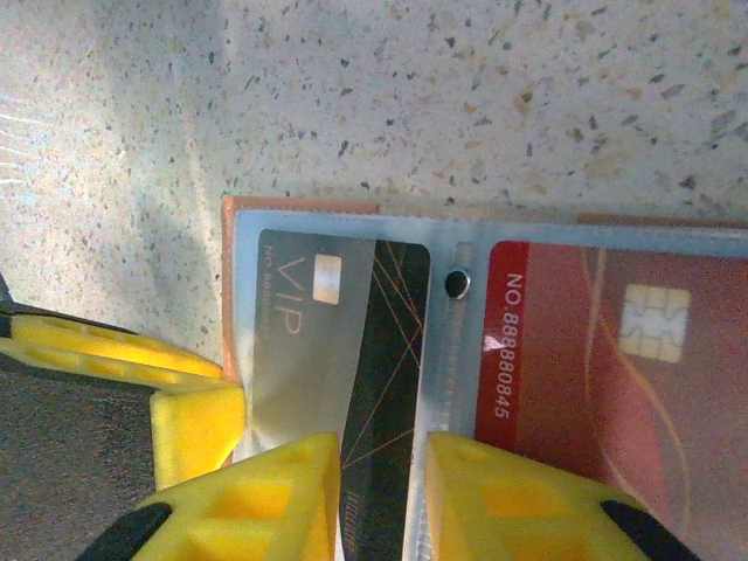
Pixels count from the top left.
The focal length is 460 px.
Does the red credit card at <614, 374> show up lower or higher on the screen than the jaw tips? higher
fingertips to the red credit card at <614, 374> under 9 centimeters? yes
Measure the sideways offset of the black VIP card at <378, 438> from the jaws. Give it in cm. left 0.1 centimeters
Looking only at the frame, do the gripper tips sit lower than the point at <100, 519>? no
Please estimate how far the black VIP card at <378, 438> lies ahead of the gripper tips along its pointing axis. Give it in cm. 0.5 centimeters
